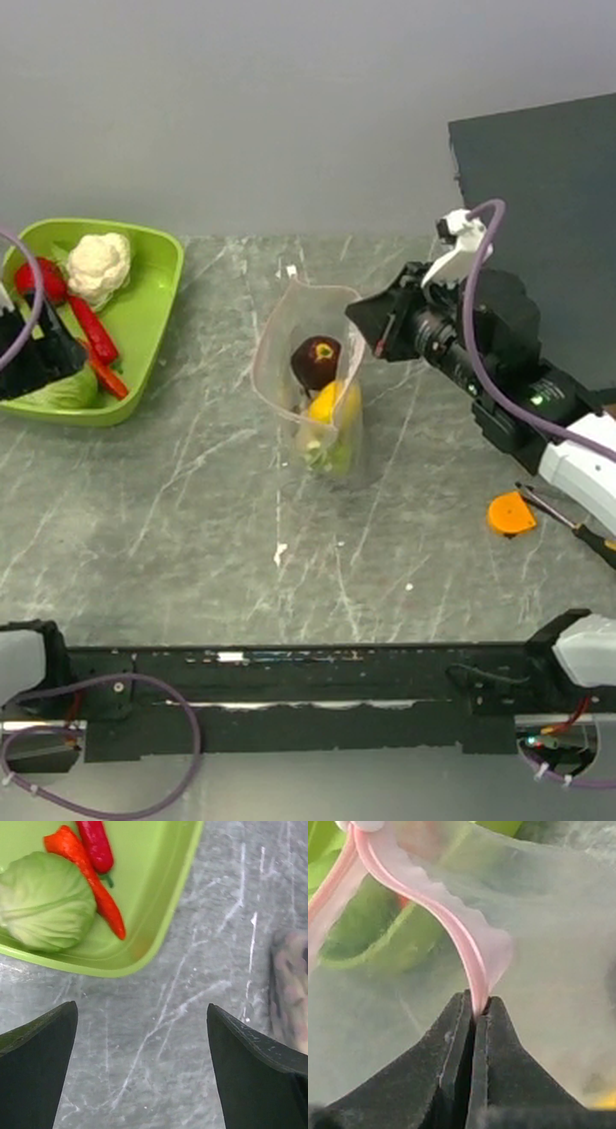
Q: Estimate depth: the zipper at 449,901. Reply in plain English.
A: That's 16 cm.
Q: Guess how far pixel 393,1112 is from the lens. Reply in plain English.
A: 8 cm, roughly.
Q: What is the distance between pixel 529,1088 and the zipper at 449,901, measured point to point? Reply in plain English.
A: It's about 8 cm.
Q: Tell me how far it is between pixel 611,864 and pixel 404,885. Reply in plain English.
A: ~38 cm
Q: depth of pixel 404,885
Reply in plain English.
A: That's 17 cm.
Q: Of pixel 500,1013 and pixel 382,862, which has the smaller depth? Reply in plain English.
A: I'd say pixel 500,1013.
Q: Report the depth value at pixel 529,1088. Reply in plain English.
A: The camera is 9 cm from pixel 529,1088.
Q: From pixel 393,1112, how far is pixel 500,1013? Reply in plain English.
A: Around 5 cm.
